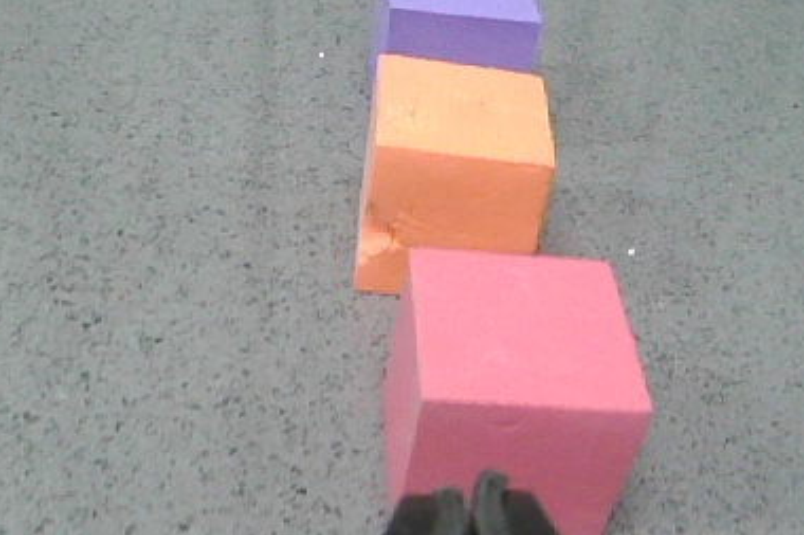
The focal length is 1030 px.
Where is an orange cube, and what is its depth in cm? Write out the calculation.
Position in the image: (460, 161)
Edge pixels: (366, 171), (549, 193)
Size in pixels = sqrt((549 - 366)^2 + (193 - 171)^2) = 184 px
Physical size ≈ 5.9 cm
Distance = focal length * physical size / size in pixels = 1030 * 5.9 / 184 = 33.0 cm
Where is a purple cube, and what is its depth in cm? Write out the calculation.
Position in the image: (451, 7)
Edge pixels: (378, 3), (540, 19)
Size in pixels = sqrt((540 - 378)^2 + (19 - 3)^2) = 163 px
Physical size ≈ 6.4 cm
Distance = focal length * physical size / size in pixels = 1030 * 6.4 / 163 = 40.4 cm
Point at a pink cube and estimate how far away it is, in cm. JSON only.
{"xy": [517, 379], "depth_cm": 25.8}
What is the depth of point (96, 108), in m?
0.421
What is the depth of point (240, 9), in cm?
50.4
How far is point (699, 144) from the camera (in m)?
0.479
